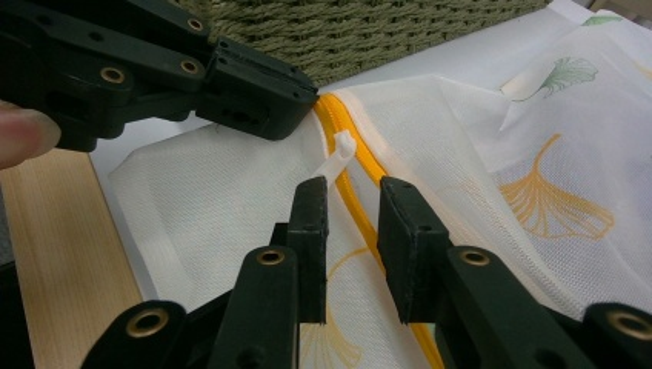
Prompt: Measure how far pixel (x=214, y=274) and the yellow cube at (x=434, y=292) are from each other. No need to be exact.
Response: No yellow cube in view

Prompt: Quick one: depth of the orange zipper at (x=366, y=152)? No need to be exact.
Response: About 11 cm

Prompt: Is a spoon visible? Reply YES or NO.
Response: NO

